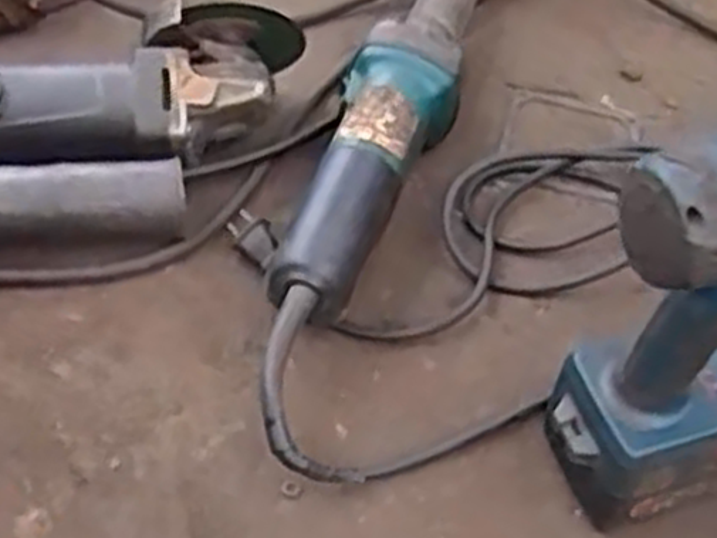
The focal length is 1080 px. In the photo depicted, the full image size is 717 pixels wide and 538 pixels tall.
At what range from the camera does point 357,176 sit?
658 mm

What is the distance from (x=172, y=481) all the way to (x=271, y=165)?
0.248 m

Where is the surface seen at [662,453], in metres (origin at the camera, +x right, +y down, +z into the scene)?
(0.149, 0.091, 0.520)

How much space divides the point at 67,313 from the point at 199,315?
0.079 m

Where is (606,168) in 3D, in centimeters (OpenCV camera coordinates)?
(17.3, -6.9, 75.8)

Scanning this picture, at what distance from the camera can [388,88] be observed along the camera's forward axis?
0.708 m

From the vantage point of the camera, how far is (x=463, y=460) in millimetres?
601

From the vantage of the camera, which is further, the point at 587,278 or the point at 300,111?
the point at 300,111

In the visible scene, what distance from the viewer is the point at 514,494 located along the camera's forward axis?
587 millimetres

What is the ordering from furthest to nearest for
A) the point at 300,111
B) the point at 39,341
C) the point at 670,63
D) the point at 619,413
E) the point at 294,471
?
the point at 670,63 → the point at 300,111 → the point at 39,341 → the point at 294,471 → the point at 619,413

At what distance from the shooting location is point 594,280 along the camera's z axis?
691 millimetres

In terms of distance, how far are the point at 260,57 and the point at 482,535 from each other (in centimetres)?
34.7

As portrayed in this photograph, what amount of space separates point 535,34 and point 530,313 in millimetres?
286

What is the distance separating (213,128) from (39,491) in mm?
272

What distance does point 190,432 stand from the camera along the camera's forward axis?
1.991 feet

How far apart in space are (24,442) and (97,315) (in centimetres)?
9.7

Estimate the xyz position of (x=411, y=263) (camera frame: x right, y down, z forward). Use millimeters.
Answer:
(34, -3, 699)

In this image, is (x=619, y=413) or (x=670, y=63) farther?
(x=670, y=63)

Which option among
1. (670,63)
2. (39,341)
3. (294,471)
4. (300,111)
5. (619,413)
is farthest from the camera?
(670,63)

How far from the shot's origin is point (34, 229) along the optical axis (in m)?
0.665

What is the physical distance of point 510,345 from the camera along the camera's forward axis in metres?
0.662

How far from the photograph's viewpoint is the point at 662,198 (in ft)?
1.353

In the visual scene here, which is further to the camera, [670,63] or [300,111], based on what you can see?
[670,63]
